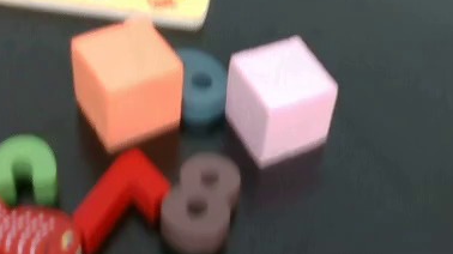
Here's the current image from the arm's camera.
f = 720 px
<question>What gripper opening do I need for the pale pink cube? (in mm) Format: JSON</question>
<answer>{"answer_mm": 51}</answer>
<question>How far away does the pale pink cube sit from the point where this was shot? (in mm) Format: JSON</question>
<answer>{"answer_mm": 301}</answer>
